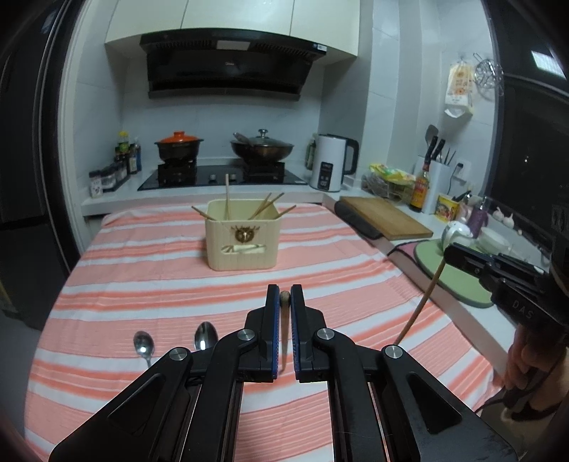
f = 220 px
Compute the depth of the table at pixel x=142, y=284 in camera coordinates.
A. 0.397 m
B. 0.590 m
A

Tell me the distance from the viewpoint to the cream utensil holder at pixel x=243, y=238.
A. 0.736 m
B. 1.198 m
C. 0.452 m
C

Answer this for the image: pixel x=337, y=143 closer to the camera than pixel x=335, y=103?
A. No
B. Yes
B

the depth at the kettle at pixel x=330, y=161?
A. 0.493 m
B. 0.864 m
B

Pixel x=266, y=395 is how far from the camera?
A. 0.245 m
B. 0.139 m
A

